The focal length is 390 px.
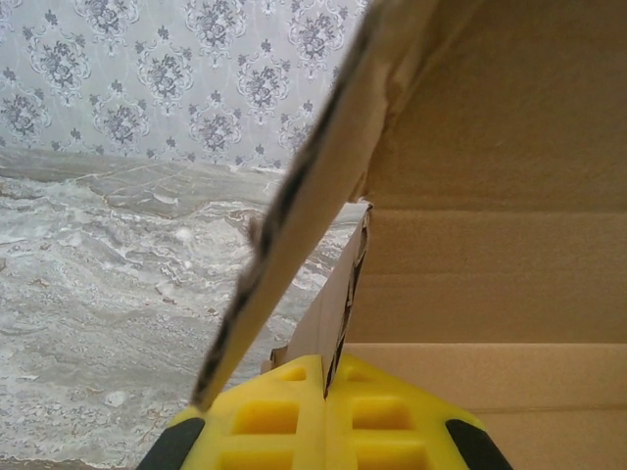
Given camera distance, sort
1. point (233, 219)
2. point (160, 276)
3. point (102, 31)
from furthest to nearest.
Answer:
point (102, 31), point (233, 219), point (160, 276)

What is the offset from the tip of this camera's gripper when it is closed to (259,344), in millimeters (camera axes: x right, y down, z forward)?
(-42, 41, 174)

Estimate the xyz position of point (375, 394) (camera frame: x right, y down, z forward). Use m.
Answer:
(0.011, 0.029, 0.070)

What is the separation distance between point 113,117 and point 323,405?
1.693 feet

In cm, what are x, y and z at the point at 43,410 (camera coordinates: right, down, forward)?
(-15.0, 9.6, 20.8)

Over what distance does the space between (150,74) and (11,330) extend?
32.8cm

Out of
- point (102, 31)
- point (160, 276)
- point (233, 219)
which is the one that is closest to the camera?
point (160, 276)

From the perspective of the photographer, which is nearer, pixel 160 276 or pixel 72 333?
pixel 72 333

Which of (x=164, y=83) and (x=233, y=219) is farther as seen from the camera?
(x=164, y=83)

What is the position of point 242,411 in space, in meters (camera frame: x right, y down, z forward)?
(-0.013, 0.031, 0.068)

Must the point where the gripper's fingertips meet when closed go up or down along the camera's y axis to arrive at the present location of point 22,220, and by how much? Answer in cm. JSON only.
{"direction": "up", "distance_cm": 4.8}

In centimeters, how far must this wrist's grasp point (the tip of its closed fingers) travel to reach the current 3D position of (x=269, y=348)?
18.2

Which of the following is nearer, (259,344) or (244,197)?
(259,344)

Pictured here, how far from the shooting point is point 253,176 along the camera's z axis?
484mm

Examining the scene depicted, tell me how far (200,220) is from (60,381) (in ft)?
0.633

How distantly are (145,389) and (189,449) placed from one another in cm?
20.2

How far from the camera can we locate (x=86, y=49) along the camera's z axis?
1.420ft

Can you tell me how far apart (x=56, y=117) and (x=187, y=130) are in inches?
6.18

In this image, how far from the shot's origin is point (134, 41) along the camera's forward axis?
0.435 metres

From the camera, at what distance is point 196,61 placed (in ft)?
1.487

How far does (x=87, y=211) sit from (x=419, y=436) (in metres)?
0.397

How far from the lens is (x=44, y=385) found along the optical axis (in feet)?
0.723

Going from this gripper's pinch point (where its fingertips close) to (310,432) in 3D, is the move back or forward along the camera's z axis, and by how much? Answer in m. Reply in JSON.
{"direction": "back", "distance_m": 0.034}

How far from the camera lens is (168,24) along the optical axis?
429mm

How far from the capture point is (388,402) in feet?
0.227

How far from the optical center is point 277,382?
0.248ft

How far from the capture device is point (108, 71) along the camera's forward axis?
17.63 inches
